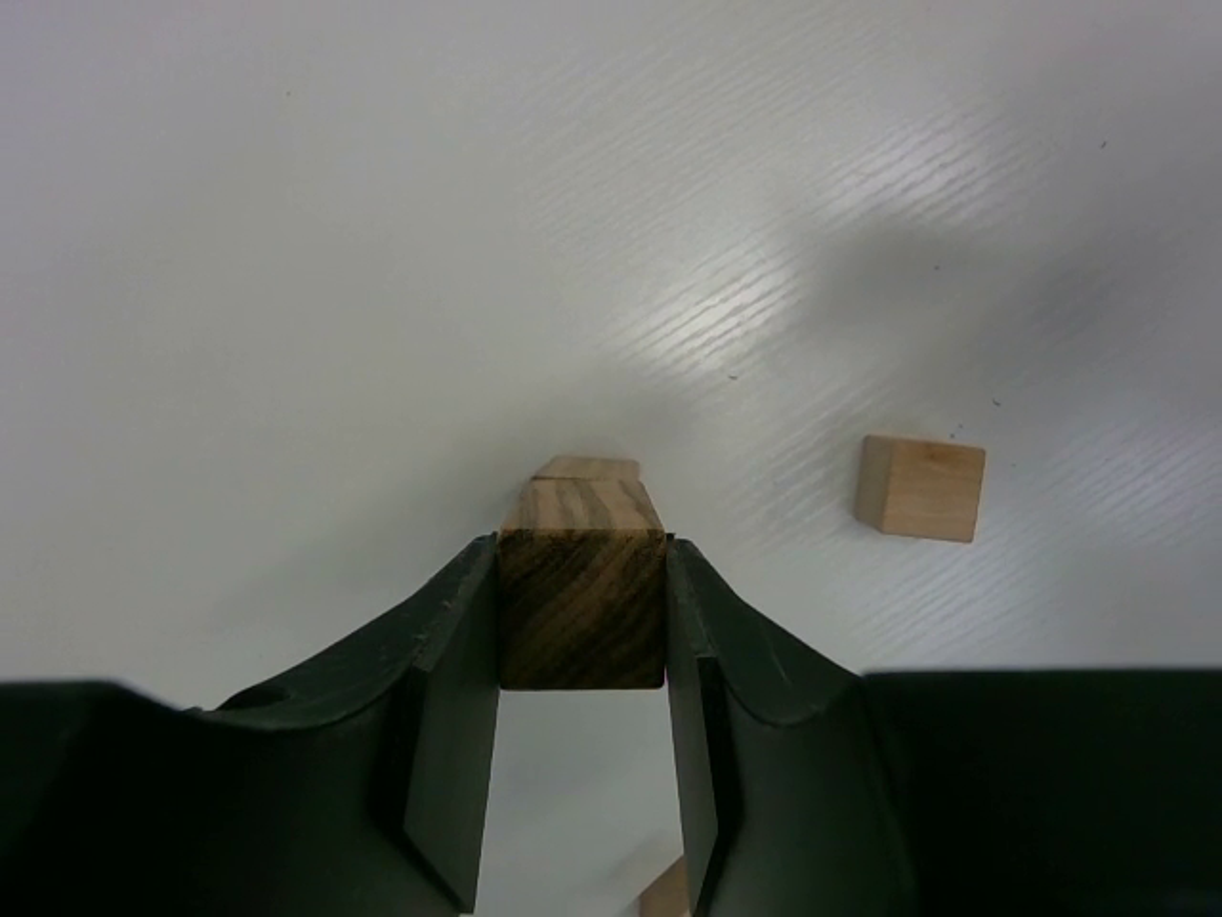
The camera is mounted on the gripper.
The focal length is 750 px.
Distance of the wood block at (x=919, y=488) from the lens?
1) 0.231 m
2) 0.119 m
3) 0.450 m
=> 1) 0.231 m
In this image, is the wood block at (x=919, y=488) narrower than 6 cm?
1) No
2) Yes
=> 2) Yes
